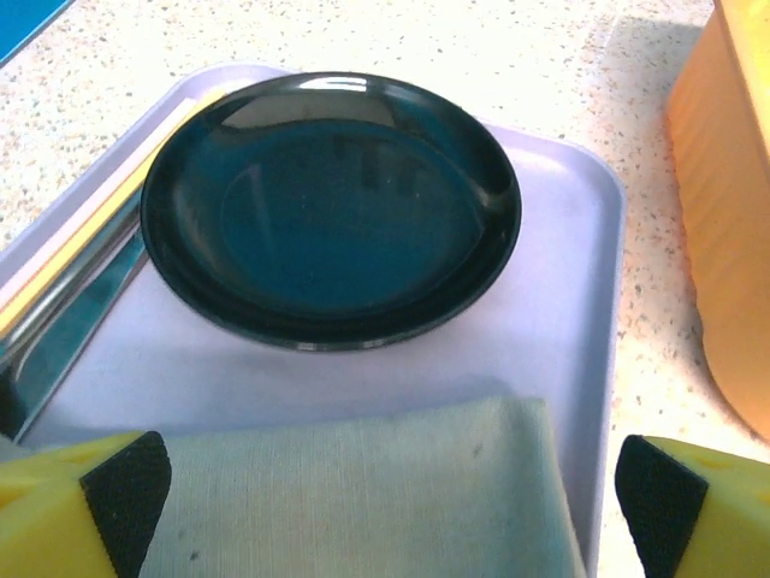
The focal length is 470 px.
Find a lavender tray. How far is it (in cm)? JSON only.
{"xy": [578, 302], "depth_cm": 18.7}
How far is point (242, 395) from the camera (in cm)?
15.8
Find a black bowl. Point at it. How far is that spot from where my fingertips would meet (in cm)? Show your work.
Where the fingertips would meet: at (391, 460), depth ≈ 9.3 cm
Black bowl: at (331, 205), depth ≈ 19.9 cm
Ahead = object depth − fingertip depth = 19.9 − 9.3 = 10.6 cm
Right of the fingertips ≈ -2.4 cm
Down from the fingertips ≈ -7.0 cm
Distance = √(ahead² + right² + down²) = √(10.6² + (-2.4)² + (-7.0)²) = 12.9 cm
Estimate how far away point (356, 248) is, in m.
0.187
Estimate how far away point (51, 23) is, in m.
0.289
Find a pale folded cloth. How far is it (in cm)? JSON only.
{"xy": [362, 494], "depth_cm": 12.7}
